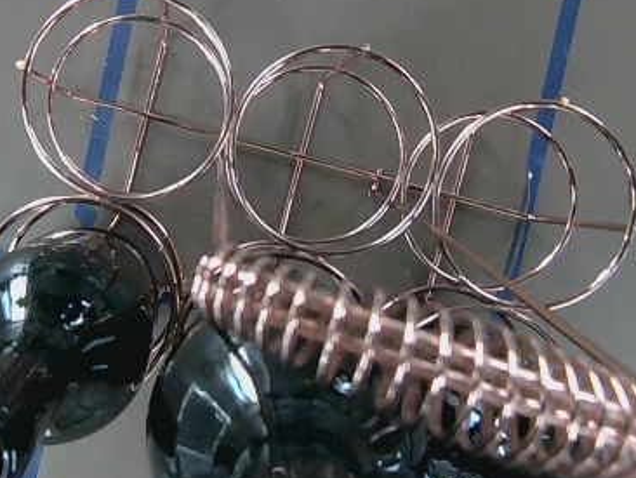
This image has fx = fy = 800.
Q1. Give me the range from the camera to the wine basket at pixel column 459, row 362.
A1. The depth is 0.130 meters.

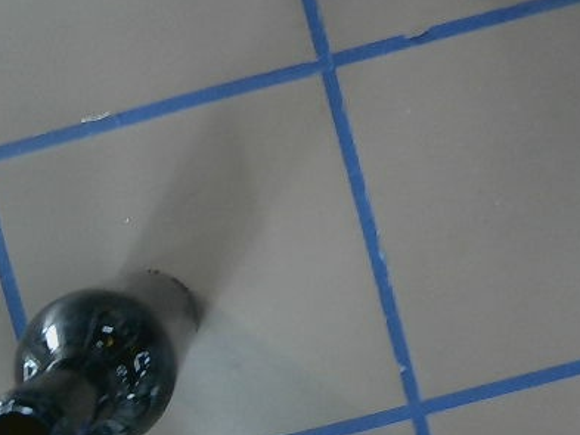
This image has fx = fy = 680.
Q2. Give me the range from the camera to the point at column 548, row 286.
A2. The depth is 0.458 meters.

